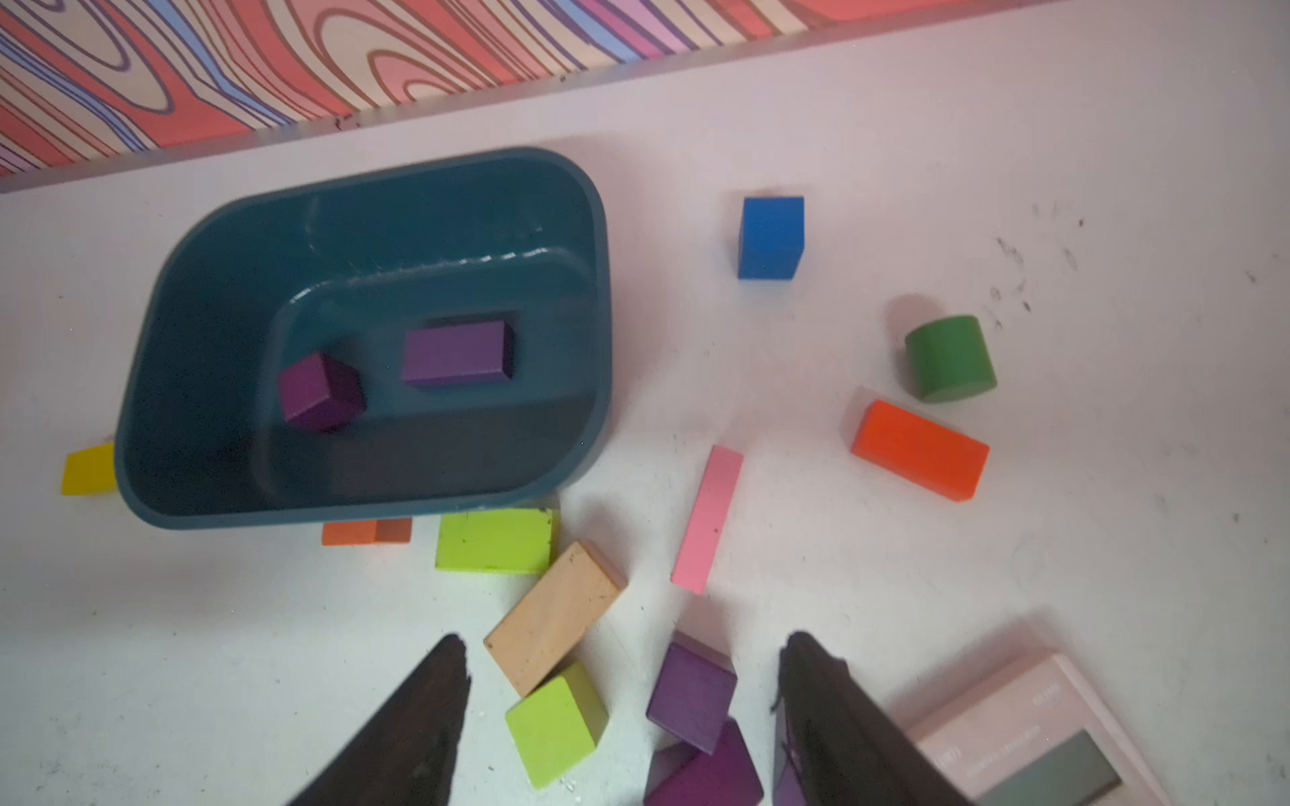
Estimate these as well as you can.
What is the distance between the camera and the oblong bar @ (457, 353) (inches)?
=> 10.1 in
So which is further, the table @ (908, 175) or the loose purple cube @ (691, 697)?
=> The table
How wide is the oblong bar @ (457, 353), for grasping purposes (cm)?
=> 3.4 cm
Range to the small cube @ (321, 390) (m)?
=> 0.250 m
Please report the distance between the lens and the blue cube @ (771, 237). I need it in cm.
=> 23.1 cm
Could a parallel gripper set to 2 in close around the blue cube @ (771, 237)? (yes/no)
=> Yes
